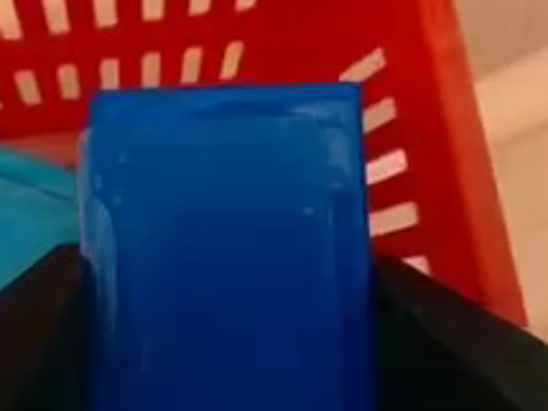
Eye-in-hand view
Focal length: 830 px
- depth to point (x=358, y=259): 10.0 centimetres.
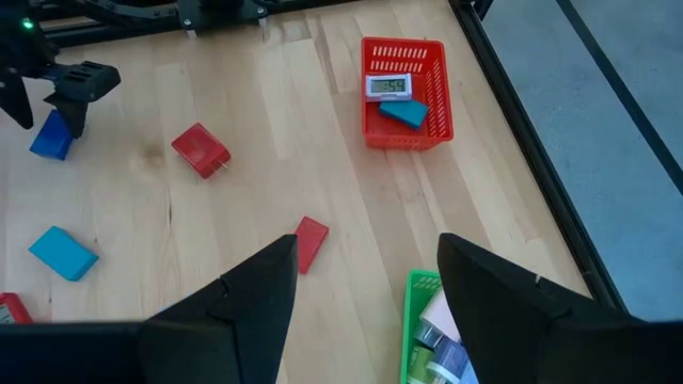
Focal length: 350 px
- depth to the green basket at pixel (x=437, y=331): 35.9 centimetres.
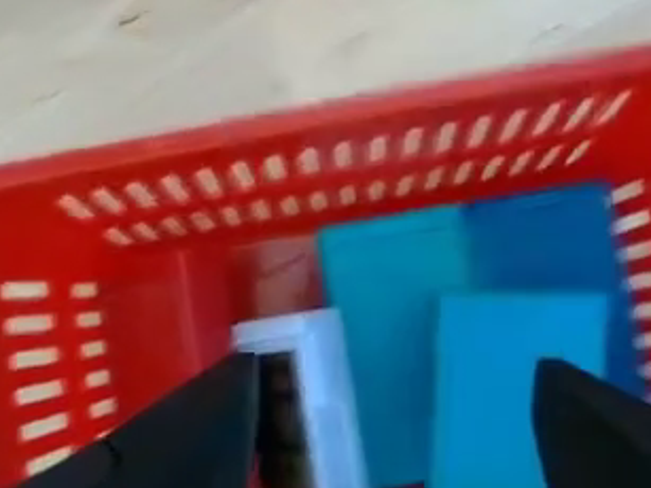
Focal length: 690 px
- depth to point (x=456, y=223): 16.0 centimetres.
